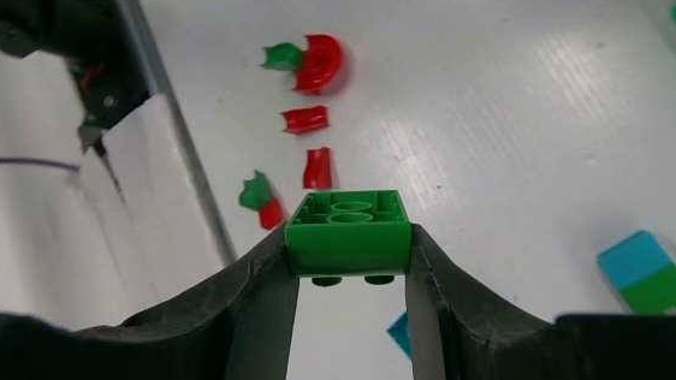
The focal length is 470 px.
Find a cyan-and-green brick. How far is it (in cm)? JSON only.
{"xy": [639, 267], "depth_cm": 25.0}
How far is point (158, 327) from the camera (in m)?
0.068
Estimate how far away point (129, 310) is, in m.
0.468
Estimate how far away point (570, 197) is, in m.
0.296
